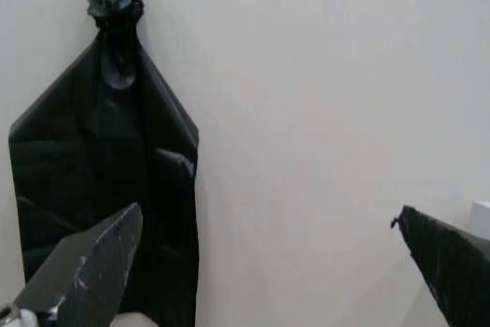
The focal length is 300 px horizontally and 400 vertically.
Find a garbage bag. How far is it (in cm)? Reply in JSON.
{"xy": [105, 142], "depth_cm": 47.3}
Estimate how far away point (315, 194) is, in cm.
51.2
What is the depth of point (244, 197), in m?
0.511
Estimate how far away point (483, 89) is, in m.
0.488
